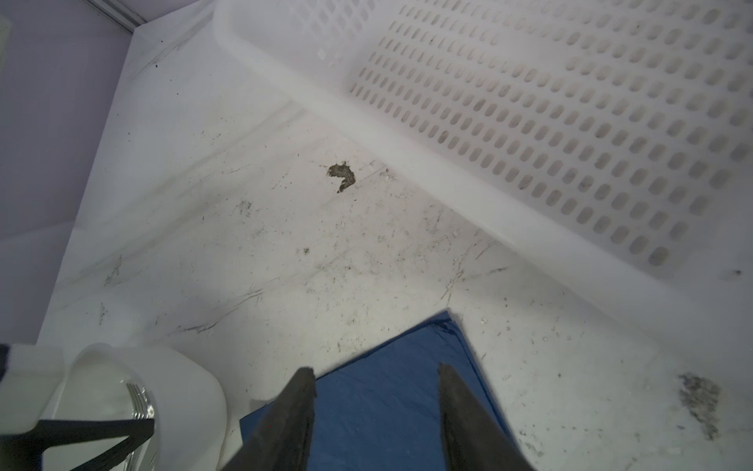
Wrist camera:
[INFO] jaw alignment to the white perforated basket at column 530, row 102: 11.4 cm right, 7.7 cm up
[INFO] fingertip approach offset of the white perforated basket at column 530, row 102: 14.0 cm
